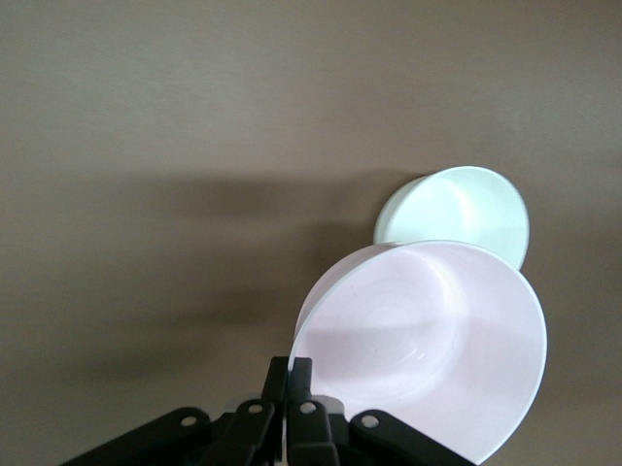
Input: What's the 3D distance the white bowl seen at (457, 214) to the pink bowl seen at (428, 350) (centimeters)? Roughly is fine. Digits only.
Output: 14
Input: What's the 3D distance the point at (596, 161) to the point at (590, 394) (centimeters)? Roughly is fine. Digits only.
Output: 27
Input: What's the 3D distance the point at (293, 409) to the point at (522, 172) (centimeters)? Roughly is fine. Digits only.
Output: 30
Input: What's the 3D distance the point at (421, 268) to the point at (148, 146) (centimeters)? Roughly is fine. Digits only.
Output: 19
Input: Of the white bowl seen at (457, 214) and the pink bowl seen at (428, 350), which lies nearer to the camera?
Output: pink bowl
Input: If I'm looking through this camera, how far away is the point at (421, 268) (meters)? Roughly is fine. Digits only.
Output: 0.20
